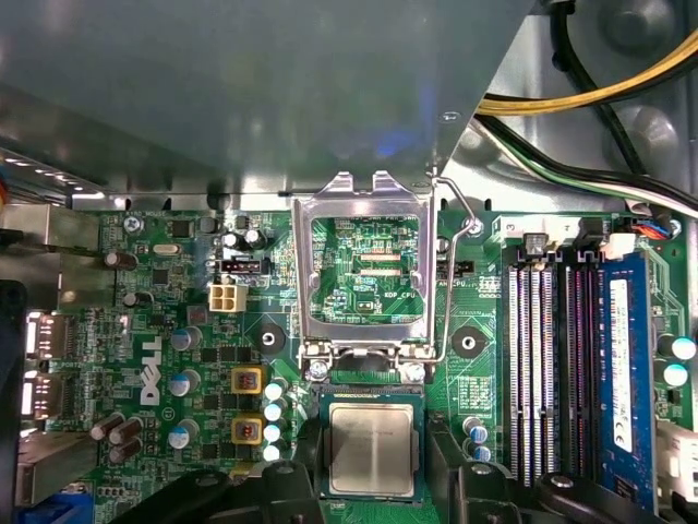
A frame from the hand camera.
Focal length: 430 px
What is the direct line distance between the cpu at pixel x=371, y=447 and the spot at x=301, y=275?
Answer: ~2.6 inches
What's the camera's distance to the cpu at pixel x=371, y=447?
Answer: ~6.0 inches
Camera distance of the spot at x=575, y=411?
Answer: ~5.9 inches
Report the point-to-point distance between the spot at x=635, y=281 and the spot at x=390, y=230.
Answer: ~3.2 inches
